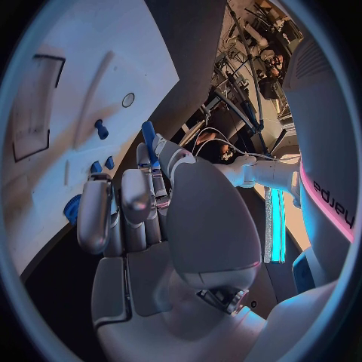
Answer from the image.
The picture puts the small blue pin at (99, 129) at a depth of 102 millimetres.
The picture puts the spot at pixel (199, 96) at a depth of 383 millimetres.
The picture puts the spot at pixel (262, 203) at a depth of 1601 millimetres.
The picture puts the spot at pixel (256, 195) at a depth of 1754 millimetres.
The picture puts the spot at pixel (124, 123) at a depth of 157 millimetres.
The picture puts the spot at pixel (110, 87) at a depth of 82 millimetres.
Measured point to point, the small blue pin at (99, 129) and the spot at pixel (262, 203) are 2388 millimetres apart.
